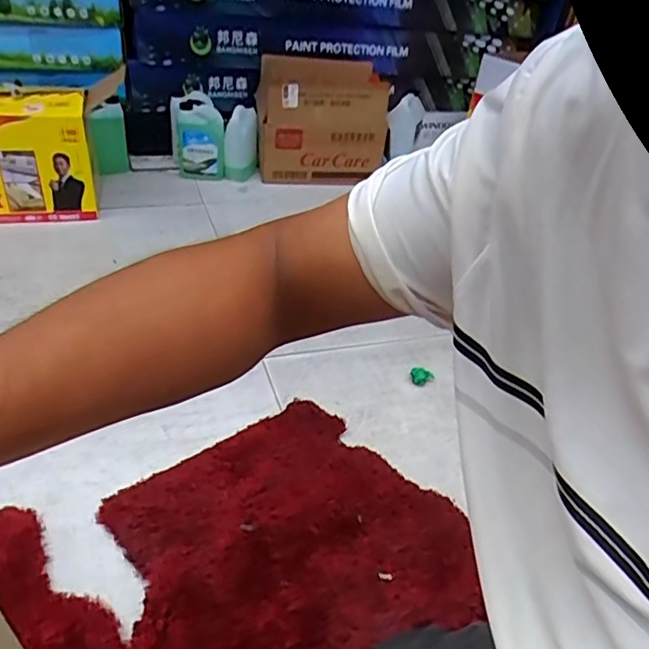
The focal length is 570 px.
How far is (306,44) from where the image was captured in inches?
70.74

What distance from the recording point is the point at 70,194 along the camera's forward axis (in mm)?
1559

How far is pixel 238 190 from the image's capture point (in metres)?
1.79

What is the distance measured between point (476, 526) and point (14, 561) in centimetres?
71.4

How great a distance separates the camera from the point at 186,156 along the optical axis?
5.845ft

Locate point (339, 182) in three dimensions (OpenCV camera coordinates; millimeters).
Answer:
(51, -474, 1910)

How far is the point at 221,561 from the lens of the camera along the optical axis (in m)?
0.78

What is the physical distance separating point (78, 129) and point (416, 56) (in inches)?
45.83

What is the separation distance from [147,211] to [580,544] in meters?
1.63

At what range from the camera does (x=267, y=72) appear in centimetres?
170.3

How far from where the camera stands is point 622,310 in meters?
0.24

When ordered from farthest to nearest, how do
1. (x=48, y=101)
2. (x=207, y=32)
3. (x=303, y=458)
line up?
(x=207, y=32) → (x=48, y=101) → (x=303, y=458)

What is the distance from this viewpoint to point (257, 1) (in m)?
1.65

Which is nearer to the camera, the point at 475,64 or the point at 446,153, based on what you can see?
the point at 446,153

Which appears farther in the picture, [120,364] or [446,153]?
[446,153]

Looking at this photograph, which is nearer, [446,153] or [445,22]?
[446,153]

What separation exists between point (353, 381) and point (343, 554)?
405 millimetres

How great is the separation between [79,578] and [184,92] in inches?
57.25

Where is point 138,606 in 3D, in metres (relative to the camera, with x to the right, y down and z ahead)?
(-0.249, 0.377, 0.762)

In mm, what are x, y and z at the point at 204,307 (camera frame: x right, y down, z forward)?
(-63, -9, 302)

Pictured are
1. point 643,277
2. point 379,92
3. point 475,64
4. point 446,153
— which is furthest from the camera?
point 475,64

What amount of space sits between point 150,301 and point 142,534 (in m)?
0.65

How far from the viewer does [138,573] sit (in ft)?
2.60
